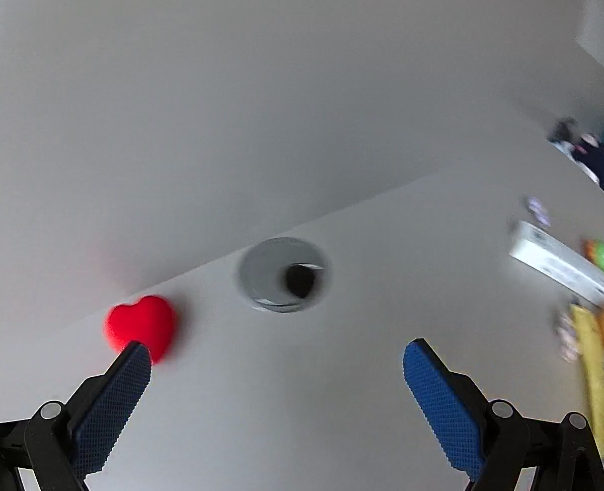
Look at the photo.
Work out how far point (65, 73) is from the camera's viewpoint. 9.0 cm.
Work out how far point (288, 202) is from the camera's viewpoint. 23.3 cm.
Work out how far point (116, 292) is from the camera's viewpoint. 19.7 cm.
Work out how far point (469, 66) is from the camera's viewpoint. 22.2 cm.
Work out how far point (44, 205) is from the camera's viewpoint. 12.4 cm.
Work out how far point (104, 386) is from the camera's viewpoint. 7.0 cm.
